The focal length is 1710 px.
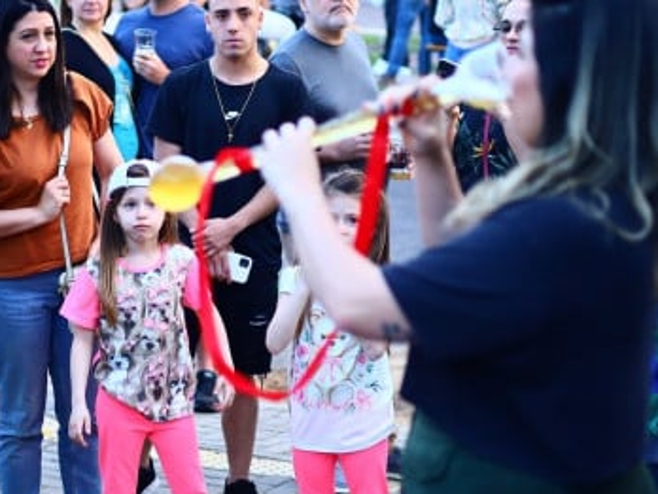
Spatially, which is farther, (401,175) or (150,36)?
(150,36)

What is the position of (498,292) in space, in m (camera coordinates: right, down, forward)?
(0.27, 0.07, 2.79)

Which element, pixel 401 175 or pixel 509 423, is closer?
pixel 509 423

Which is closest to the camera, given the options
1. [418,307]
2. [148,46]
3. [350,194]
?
[418,307]

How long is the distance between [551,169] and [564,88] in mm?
141

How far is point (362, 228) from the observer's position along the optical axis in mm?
3267

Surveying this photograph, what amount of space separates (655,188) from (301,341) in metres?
2.76

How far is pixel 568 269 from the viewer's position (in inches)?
111

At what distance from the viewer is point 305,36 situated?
6.93m

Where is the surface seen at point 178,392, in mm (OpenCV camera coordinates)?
(-494, 479, 5611)

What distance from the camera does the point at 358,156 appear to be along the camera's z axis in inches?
246

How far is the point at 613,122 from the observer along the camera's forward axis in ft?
9.43

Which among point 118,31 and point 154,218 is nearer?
point 154,218

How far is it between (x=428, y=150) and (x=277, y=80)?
3.23 m

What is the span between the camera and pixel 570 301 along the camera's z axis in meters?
2.83

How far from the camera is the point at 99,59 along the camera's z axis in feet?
24.9

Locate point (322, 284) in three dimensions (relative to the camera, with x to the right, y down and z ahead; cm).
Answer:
(-1, 6, 288)

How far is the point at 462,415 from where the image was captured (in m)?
2.94

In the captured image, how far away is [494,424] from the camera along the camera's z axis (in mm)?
2913

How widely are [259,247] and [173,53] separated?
215 centimetres

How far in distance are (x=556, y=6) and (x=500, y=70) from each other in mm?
172

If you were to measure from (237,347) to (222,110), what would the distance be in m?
0.89

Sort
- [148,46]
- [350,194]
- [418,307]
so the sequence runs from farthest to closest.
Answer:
[148,46] > [350,194] > [418,307]
